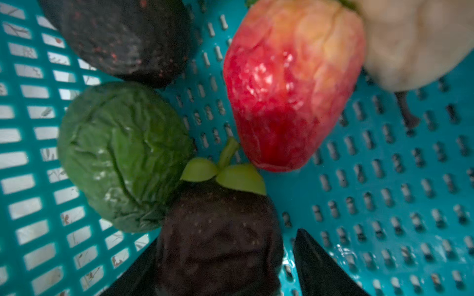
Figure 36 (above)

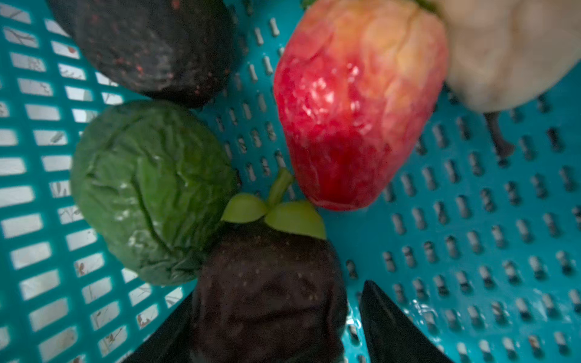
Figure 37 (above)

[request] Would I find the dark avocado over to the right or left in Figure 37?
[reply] left
